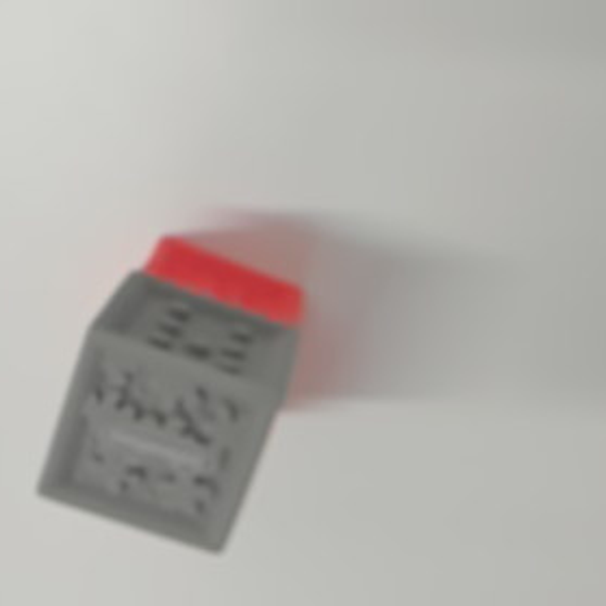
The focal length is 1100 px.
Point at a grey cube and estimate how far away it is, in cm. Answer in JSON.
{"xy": [181, 379], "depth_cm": 30.1}
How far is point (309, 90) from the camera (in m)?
0.375
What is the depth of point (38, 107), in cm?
37.7
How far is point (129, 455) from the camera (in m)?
0.306
